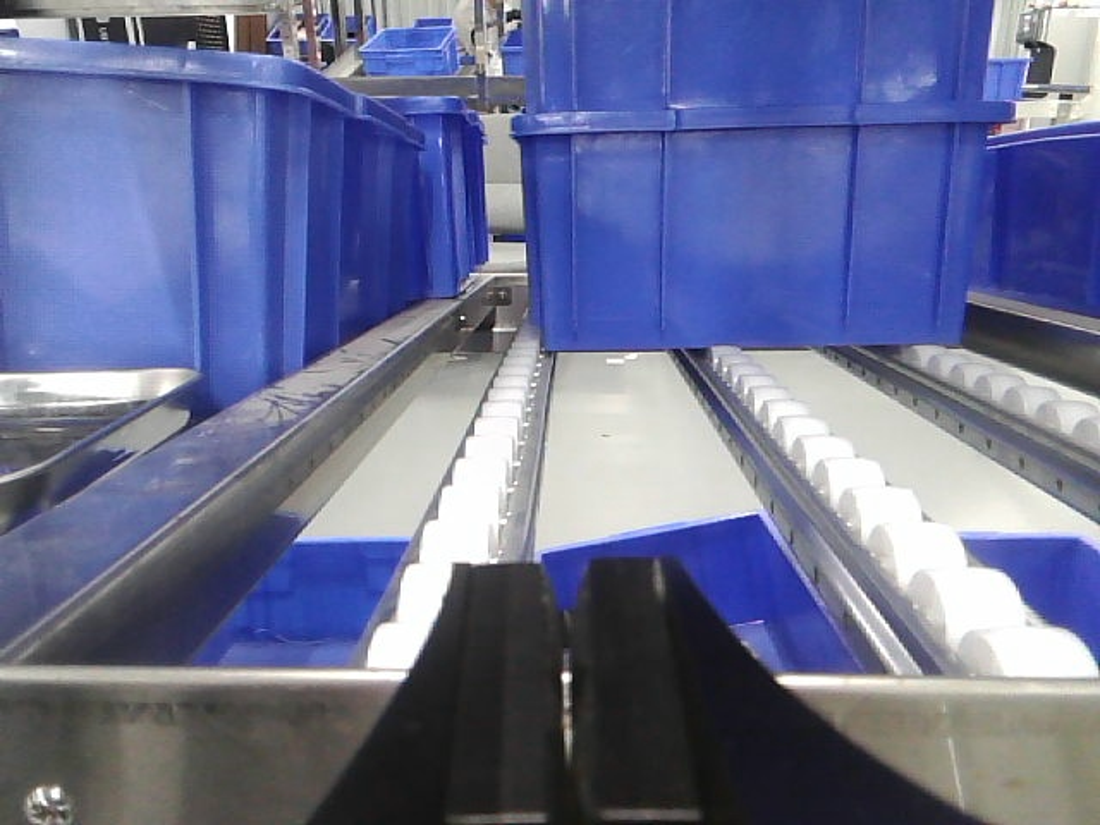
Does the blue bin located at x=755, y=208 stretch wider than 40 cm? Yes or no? No.
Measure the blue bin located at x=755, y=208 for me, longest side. My estimate is 33.3 cm.
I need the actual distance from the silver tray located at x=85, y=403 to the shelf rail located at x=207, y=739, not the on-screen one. Straight line: 28.6 cm.
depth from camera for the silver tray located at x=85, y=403 It's about 39.4 cm away.
